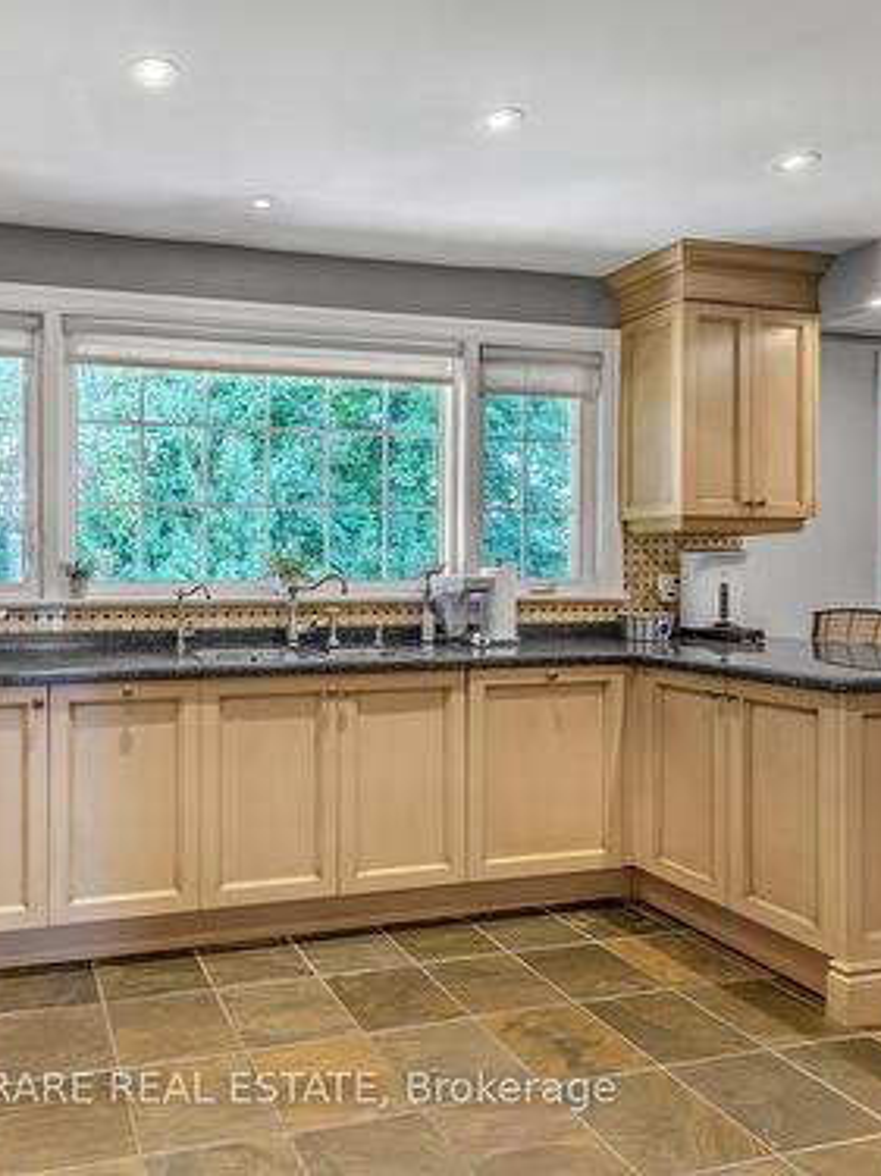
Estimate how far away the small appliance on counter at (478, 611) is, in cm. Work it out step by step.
Edges: (428, 606), (518, 606)
Actual span ≈ 33.5 cm
Apparent span = 518 − 428 = 90 px
Focal length ≈ 1020 px
Depth = focal length × actual span ÷ apparent span = 1020 × 33.5 ÷ 90 = 379.7 cm
